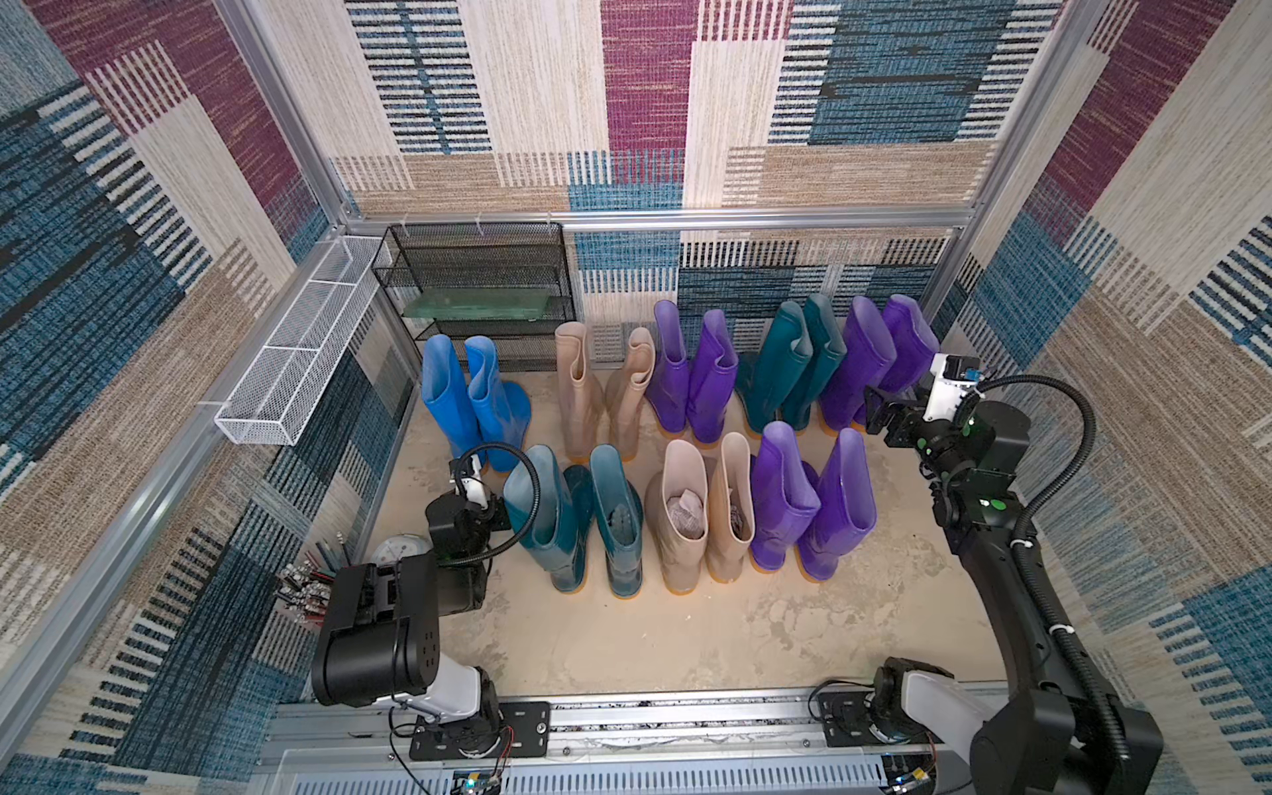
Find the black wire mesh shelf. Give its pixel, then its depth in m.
(511, 285), 1.096 m
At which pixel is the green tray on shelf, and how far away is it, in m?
(435, 303), 0.997 m
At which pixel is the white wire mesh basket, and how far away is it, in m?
(271, 402), 0.712 m
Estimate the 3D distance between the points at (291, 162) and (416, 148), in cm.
20.1
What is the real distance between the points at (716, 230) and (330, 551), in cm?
88.6
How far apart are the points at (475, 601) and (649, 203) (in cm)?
74.9
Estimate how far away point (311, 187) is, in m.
0.877
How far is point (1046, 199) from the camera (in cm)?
81.5
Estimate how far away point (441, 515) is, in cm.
72.1
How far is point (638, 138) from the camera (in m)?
0.856
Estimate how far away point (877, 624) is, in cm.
84.5
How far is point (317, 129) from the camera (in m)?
0.836
